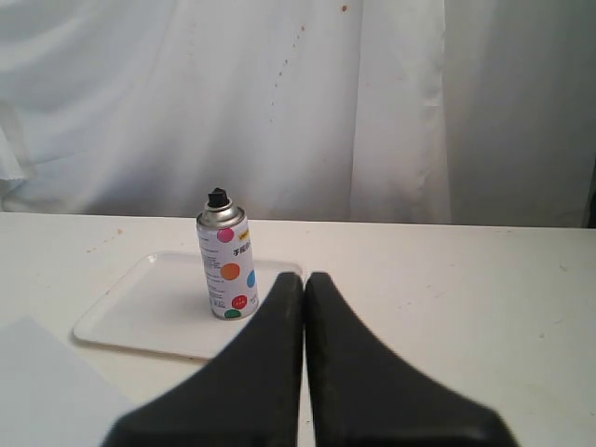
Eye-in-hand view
Prompt: Give me the depth of the spray can at pixel (226, 267). (Unit: cm)
Response: Around 53.2 centimeters.

Prompt: Work out how far the spray can at pixel (226, 267) is from the white rimmed tray at pixel (139, 317). (Unit: cm)
Response: Around 14.9 centimeters.

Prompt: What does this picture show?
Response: A can decorated with colored dots stands on a white tray on a pale table, with a dark gripper in the foreground.

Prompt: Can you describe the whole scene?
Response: A pale tabletop stretches back to a whitish, curtain-like sheet hanging behind it. A spray can with a black top and colorful dots stands upright on a white tray left of center. The dark gripper reaches in from the bottom of the view, and the right side of the table is bare.

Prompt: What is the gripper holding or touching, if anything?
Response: The gripper doesn't appear to be holding anything.

Prompt: I'd like to know which is nearer the camera: the surface at (40, 150) or the surface at (55, 432).
Response: The surface at (55, 432).

